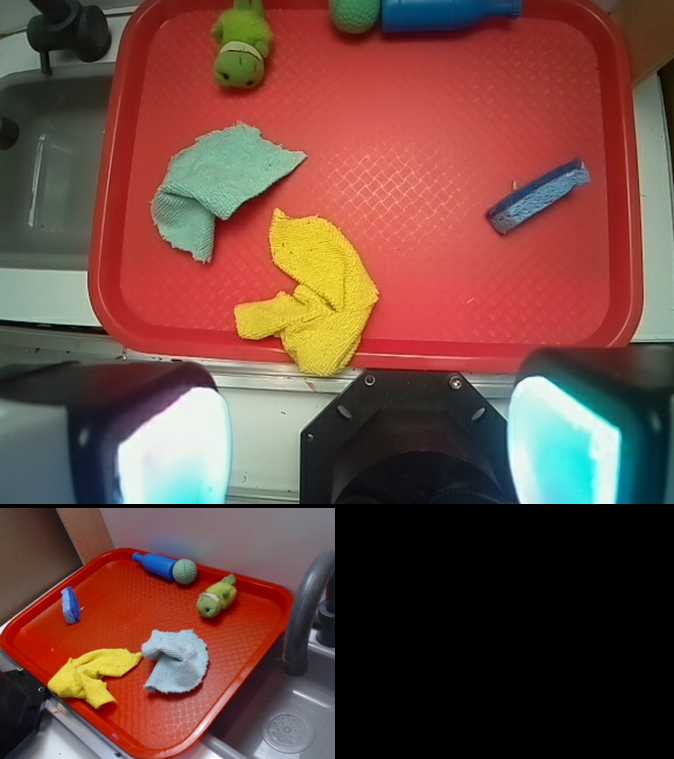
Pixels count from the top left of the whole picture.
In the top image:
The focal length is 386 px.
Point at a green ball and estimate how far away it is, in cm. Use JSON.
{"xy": [353, 6], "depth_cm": 27.6}
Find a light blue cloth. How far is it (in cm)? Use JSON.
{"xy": [209, 183], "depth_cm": 26.6}
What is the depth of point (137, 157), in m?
0.299
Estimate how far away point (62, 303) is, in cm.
29.6
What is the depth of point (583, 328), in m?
0.274
